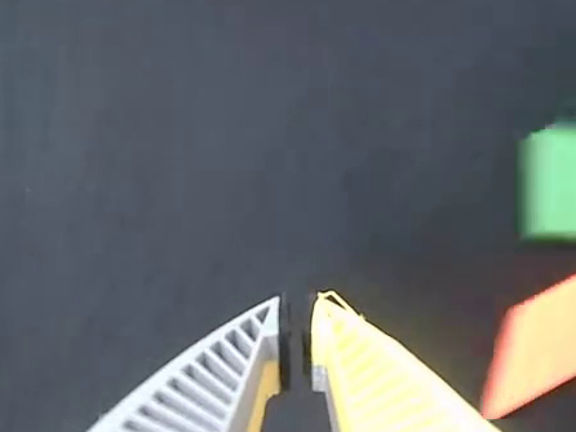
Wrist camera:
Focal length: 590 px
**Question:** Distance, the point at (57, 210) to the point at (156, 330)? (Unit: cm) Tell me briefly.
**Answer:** About 4.7 cm.

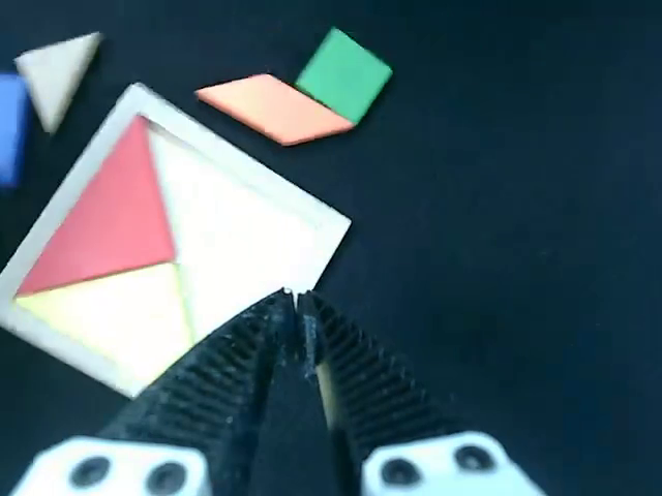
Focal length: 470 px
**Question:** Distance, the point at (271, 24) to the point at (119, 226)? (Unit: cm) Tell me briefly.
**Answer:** About 12.7 cm.

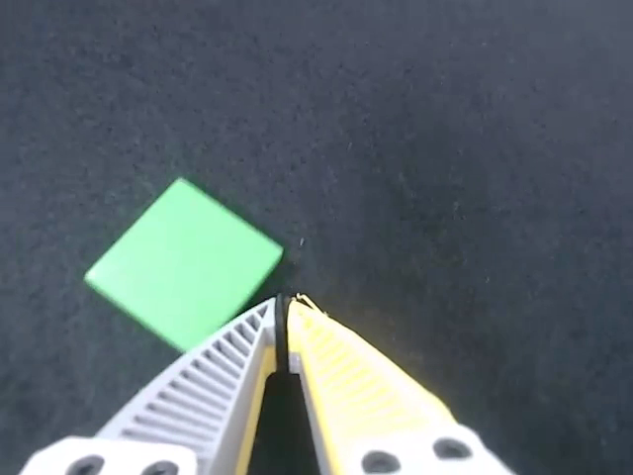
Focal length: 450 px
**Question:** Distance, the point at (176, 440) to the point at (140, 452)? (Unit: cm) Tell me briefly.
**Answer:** About 0.8 cm.

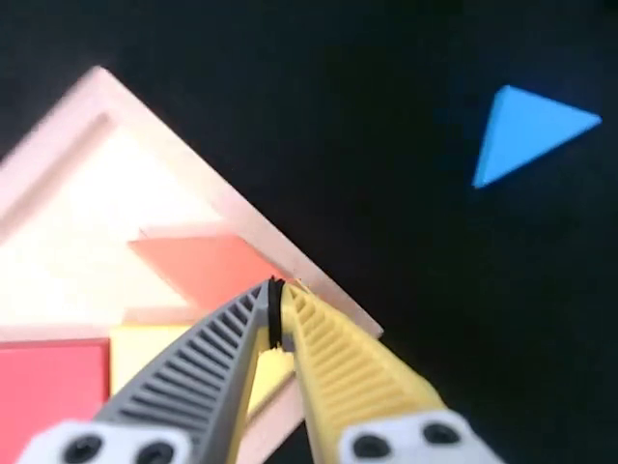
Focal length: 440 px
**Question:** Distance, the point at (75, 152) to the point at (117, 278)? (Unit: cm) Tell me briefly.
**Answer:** About 4.2 cm.

